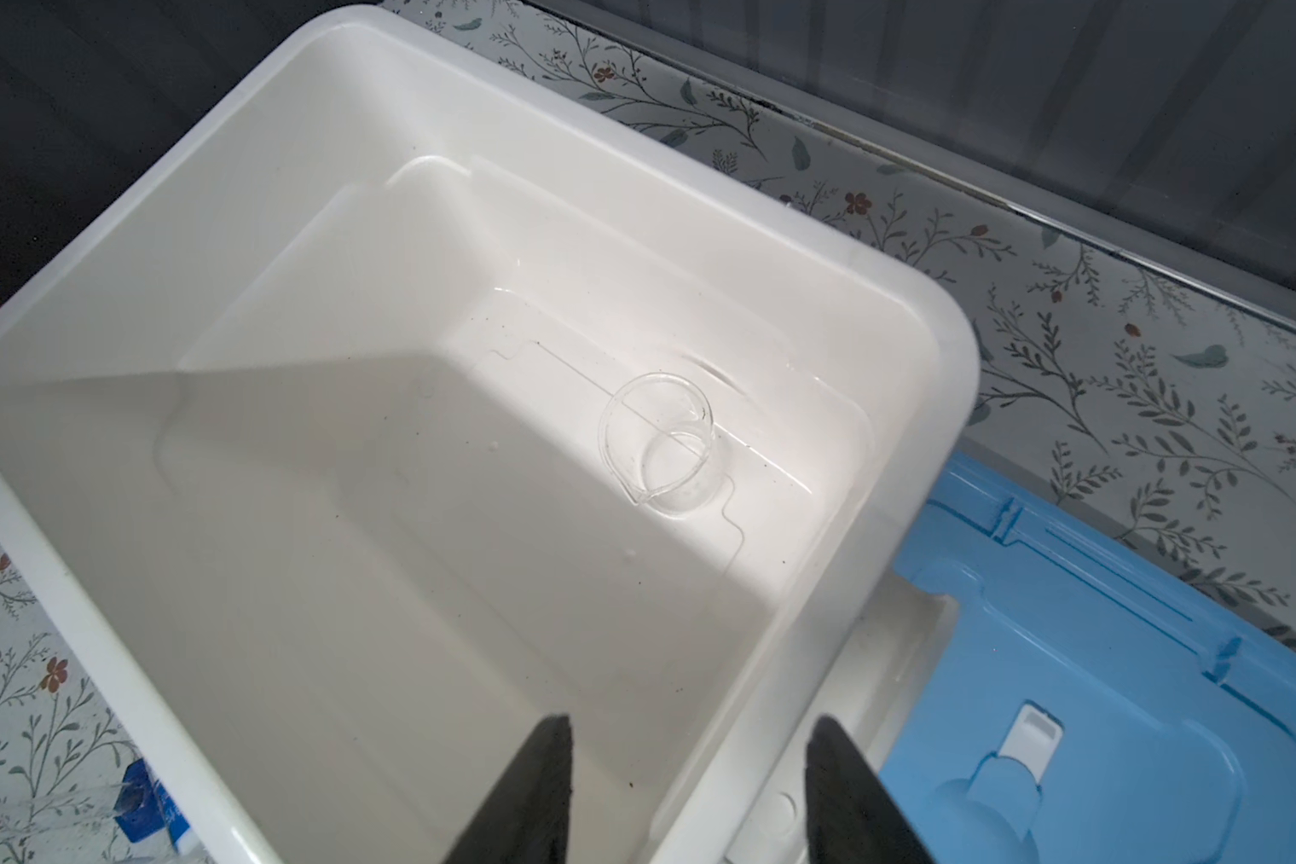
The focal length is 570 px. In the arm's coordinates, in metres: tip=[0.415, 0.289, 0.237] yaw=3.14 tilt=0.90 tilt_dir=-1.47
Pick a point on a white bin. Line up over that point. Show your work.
White bin: pixel (919, 302)
Spot straight below the gripper: (710, 730)
Offset right in the picture ≈ 0.066 m
Offset up in the picture ≈ 0.107 m
Picture right, in the arm's axes = (cos(yaw), sin(yaw)) = (cos(3.14), sin(3.14)) = (-1.000, 0.002)
Picture up, in the arm's axes = (-sin(yaw), cos(yaw)) = (-0.002, -1.000)
Move = offset right × picture right + offset up × picture up = 0.066 × (-1.000, 0.002) + 0.107 × (-0.002, -1.000) = (-0.066, -0.107) m
Target = tip + move = (0.415, 0.289) + (-0.066, -0.107) = (0.349, 0.182) m
Distance to move = √((-0.066)² + (-0.107)²) = 0.126 m
Already lined up (within 0.02 m)? 0.126 ≥ 0.02, so no
